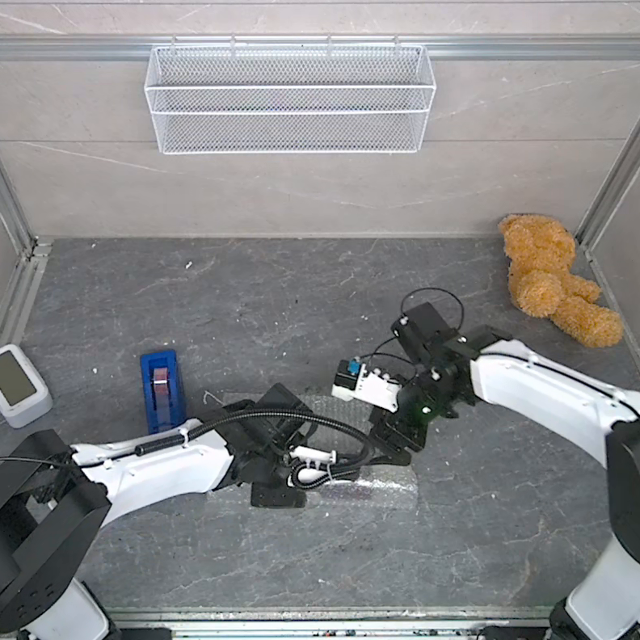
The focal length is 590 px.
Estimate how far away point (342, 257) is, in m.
1.205
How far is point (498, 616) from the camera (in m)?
0.803
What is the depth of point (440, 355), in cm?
68.4
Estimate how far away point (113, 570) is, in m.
0.826
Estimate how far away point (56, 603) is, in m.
0.483
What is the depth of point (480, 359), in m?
0.642
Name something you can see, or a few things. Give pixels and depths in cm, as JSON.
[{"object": "clear bubble wrap sheet", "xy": [386, 486], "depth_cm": 84.2}, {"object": "tan teddy bear", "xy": [534, 273], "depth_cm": 96.9}, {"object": "white digital timer", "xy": [15, 386], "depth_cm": 96.4}]
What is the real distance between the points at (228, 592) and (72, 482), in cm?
42.1
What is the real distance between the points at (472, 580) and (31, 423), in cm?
71.4
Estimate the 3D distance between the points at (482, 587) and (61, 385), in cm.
73.0
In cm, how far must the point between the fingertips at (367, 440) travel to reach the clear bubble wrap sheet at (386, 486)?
6.9
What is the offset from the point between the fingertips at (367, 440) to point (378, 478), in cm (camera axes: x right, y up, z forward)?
1.2, -4.7, -2.9
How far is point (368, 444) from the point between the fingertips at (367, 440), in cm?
7.8
